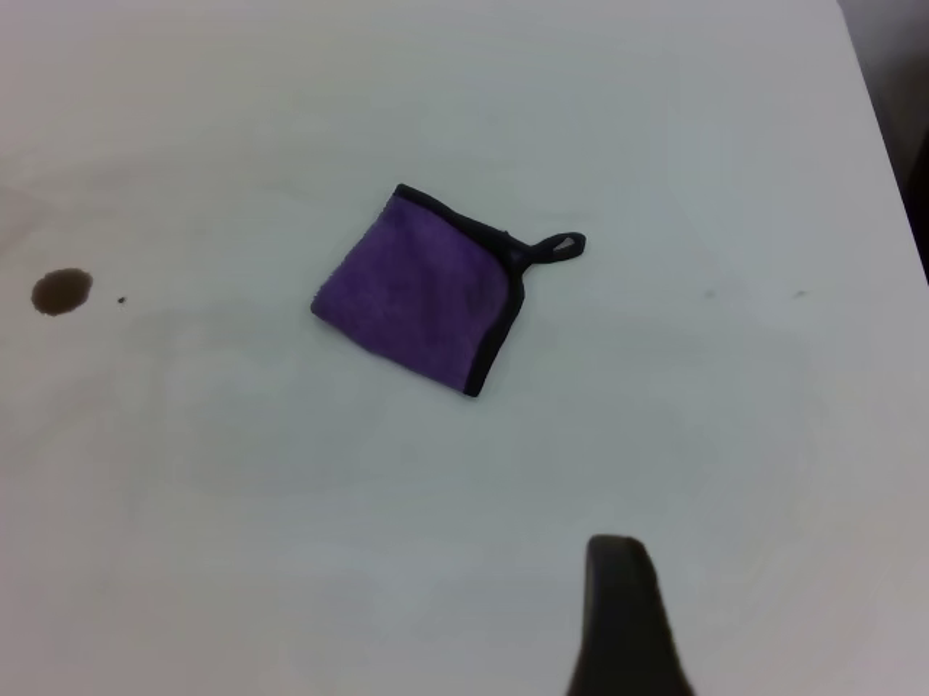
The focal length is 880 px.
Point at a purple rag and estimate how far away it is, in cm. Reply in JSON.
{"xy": [421, 289], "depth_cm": 55.2}
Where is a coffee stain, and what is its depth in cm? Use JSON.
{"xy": [61, 292], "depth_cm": 55.5}
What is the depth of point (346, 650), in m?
0.45
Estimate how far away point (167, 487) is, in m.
0.49
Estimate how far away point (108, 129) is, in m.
0.63
